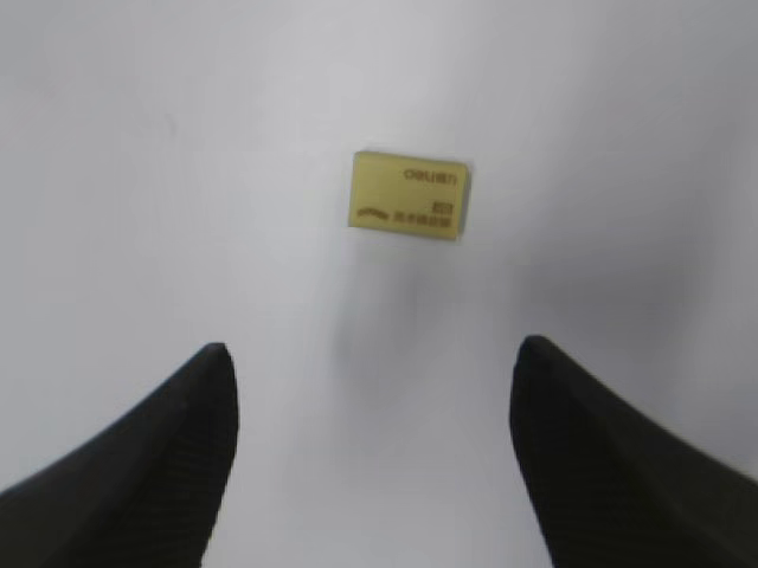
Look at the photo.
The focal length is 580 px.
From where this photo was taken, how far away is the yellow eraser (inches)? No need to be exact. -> 6 inches
